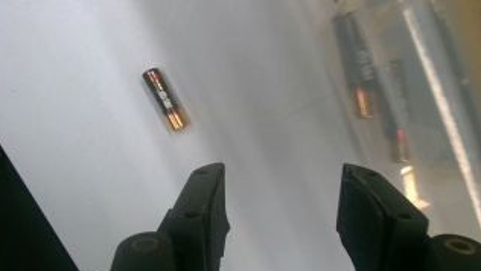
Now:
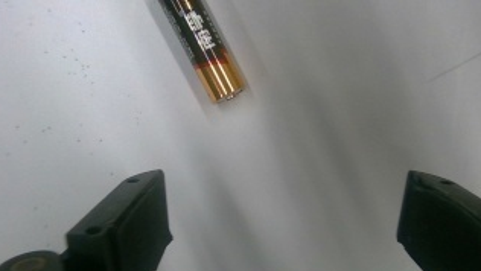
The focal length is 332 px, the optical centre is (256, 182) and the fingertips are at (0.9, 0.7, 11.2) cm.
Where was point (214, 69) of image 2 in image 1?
[173, 116]
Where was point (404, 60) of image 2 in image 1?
[272, 107]
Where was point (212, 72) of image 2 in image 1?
[172, 118]
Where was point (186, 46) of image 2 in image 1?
[159, 105]
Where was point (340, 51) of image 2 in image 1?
[238, 103]
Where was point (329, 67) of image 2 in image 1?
[232, 112]
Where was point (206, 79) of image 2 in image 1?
[169, 121]
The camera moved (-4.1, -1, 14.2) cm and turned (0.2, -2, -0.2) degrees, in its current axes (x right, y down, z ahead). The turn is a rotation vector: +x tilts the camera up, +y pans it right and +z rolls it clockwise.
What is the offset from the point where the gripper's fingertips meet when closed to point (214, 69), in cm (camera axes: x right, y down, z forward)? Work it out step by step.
Same point in image 1: (173, 116)
Lens distortion: small
With the camera's turn undone = (173, 116) rotated by (-0.2, 2, 0.2) degrees = (185, 117)
Parallax in y = 117 - 69 = 48 px
Pixels from centre = 117 - 182 = -65 px
Depth = (focal length · move down - pixels from centre · move ahead) / parallax = (332 · (-1) - (-65) · 14.2) / 48 = (-332 - (-923)) / 48 = 591 / 48 = 12.3 cm
Right of the camera = (x - centre x) · depth / focal length = (214 - 256) · 12.3 / 332 = -1.6 cm
Down from the camera = (y - centre y) · depth / focal length = (69 - 182) · 12.3 / 332 = -4.2 cm
Offset = (right, down, depth) - fingertips = (-1.6, -4.2, 12.3) - (0.9, 0.7, 11.2) = (-2.5, -4.9, 1.1) cm
Between the fingers? no
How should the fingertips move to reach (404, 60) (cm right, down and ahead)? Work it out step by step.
Same point in image 1: (272, 107)
Lens distortion: small
With the camera's turn undone = (272, 107) rotated by (-0.2, 2, 0.2) degrees = (284, 108)
Parallax in x = 284 - 404 = -120 px
Pixels from centre = 284 - 256 = 28 px
Depth = (focal length · move right - pixels from centre · move ahead) / parallax = (332 · (-4.1) - 28 · 14.2) / (-120) = (-1361.2 - 397.6) / (-120) = -1758.8 / (-120) = 14.7 cm
Right of the camera = (x - centre x) · depth / focal length = (404 - 256) · 14.7 / 332 = 6.6 cm
Down from the camera = (y - centre y) · depth / focal length = (60 - 182) · 14.7 / 332 = -5.4 cm
Offset = (right, down, depth) - fingertips = (6.6, -5.4, 14.7) - (0.9, 0.7, 11.2) = (5.7, -6.1, 3.5) cm
Between the fingers? no
